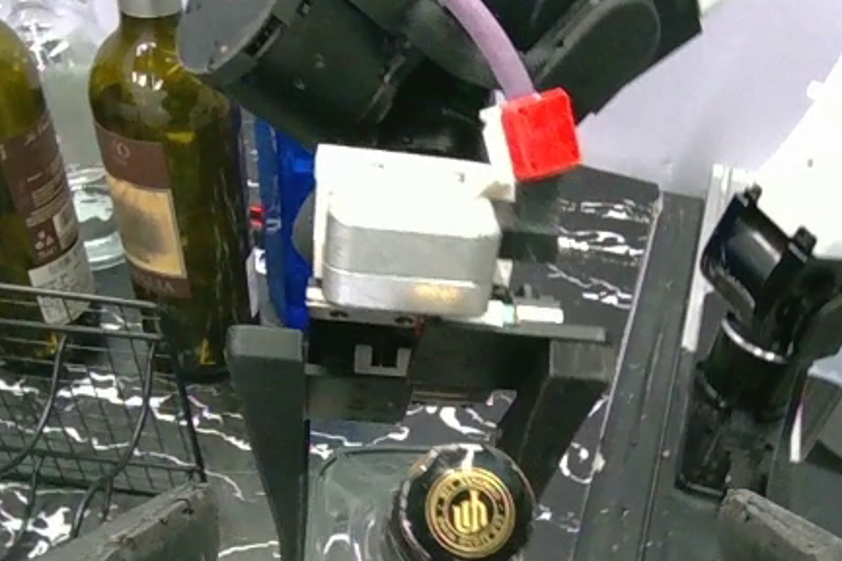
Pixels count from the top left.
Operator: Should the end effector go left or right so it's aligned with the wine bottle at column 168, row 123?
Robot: left
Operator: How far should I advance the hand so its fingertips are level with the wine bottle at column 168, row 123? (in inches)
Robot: about 11.3 in
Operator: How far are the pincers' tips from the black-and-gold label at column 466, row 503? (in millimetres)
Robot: about 24 mm
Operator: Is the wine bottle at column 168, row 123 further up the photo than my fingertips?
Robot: yes
